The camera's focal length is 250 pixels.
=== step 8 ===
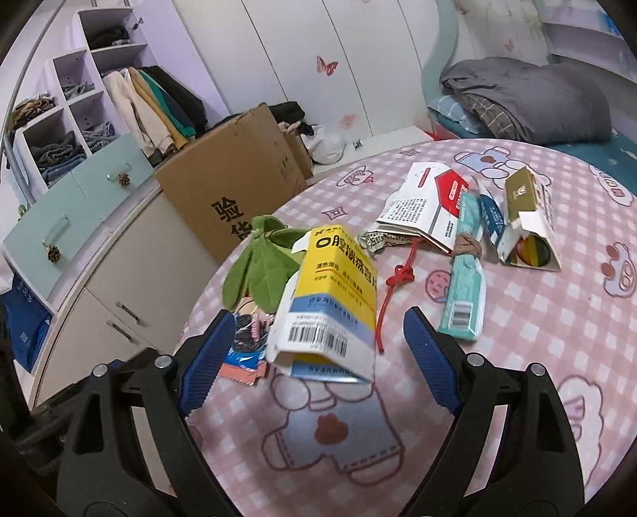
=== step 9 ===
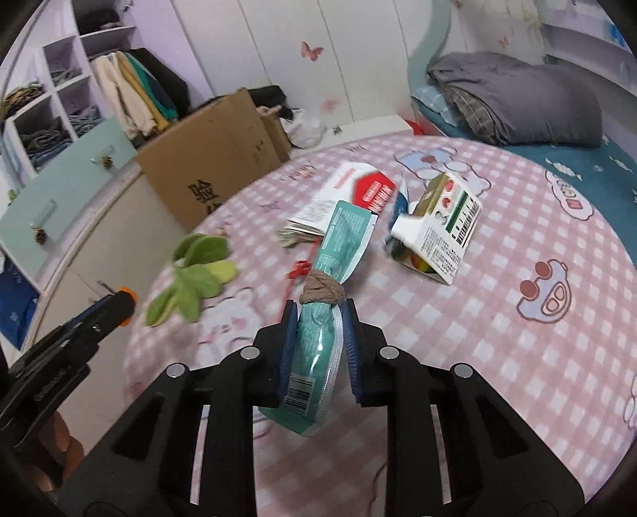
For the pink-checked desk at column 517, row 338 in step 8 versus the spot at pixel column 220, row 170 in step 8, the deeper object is the spot at pixel column 220, row 170 in step 8.
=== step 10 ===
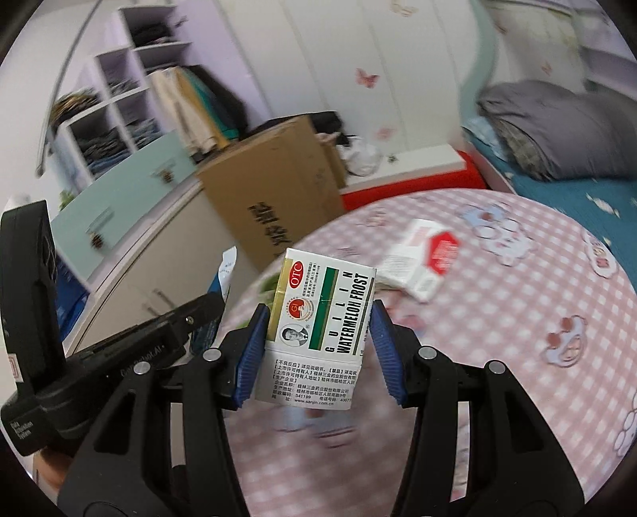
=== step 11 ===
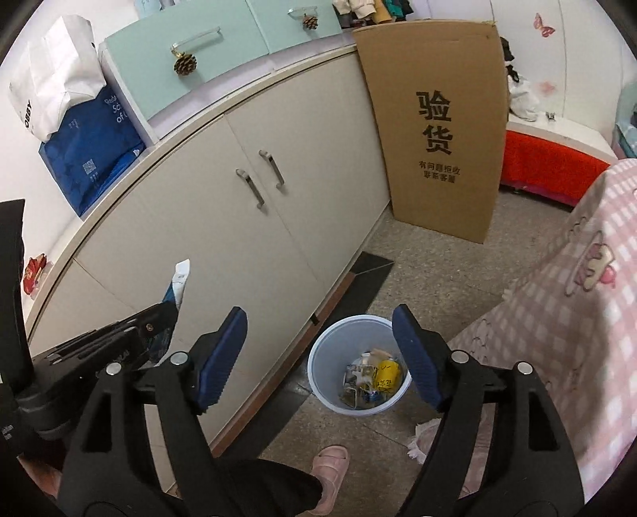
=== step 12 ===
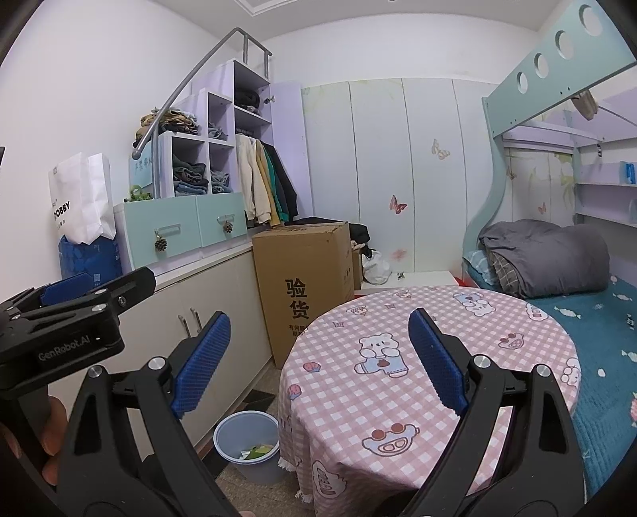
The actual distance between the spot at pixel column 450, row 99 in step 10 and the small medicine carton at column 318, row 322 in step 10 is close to 1.51 m.
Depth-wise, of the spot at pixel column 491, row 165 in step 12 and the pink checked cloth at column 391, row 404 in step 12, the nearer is the pink checked cloth at column 391, row 404 in step 12.
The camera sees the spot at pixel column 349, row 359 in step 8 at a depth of 0.12 m.
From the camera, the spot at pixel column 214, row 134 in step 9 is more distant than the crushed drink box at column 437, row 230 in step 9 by 0.54 m.
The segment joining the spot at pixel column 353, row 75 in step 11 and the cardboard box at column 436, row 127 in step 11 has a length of 0.31 m.
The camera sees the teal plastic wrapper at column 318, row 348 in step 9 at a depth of 0.10 m.
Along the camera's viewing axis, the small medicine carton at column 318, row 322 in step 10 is 0.11 m out.
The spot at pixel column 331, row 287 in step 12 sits 1.16 m from the camera.
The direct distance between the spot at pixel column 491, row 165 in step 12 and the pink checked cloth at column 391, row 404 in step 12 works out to 1.79 m.
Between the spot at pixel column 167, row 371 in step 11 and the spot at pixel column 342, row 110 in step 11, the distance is 0.75 m.
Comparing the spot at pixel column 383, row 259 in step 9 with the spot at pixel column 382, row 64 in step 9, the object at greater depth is the spot at pixel column 382, row 64 in step 9.
